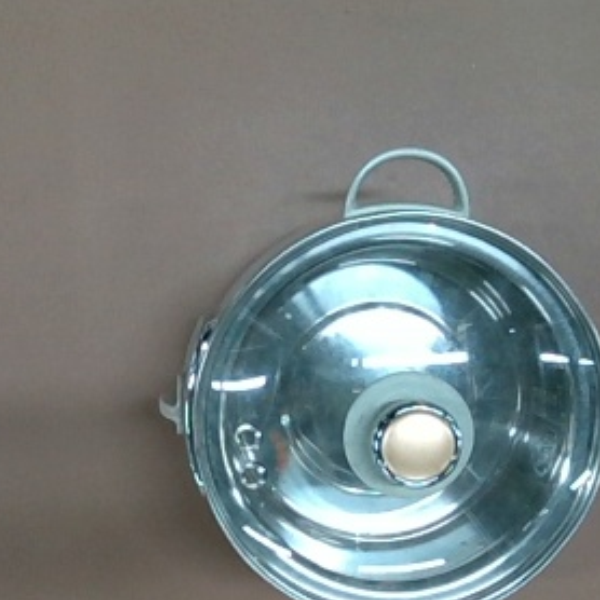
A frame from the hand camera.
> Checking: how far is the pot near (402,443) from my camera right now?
It's roughly 17.7 inches from the lens.
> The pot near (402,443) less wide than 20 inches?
yes
